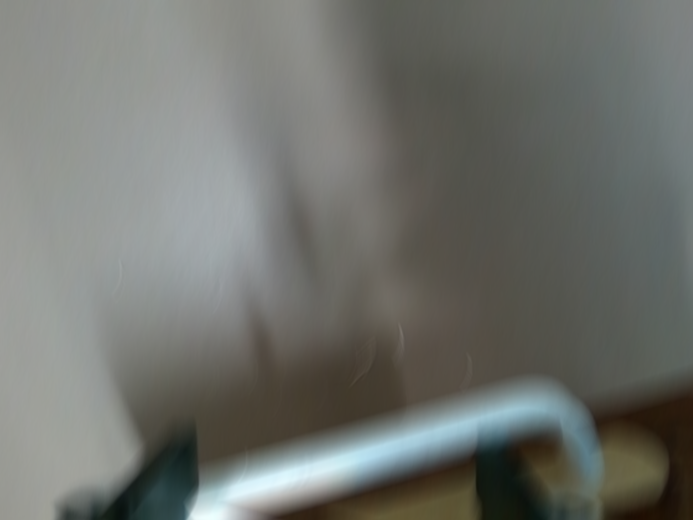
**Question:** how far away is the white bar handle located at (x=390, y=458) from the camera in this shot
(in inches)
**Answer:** Close to 6 in.

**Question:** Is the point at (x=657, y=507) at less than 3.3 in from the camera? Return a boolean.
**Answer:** False

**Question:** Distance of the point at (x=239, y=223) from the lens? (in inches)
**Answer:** I'd say 11 in.

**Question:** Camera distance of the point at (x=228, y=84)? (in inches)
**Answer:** I'd say 10 in.

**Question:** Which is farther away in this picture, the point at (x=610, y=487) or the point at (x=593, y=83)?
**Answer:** That's the point at (x=593, y=83).

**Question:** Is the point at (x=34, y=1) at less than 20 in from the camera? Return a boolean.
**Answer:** True

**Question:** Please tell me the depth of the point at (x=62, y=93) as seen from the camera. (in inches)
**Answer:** I'd estimate 10 in.

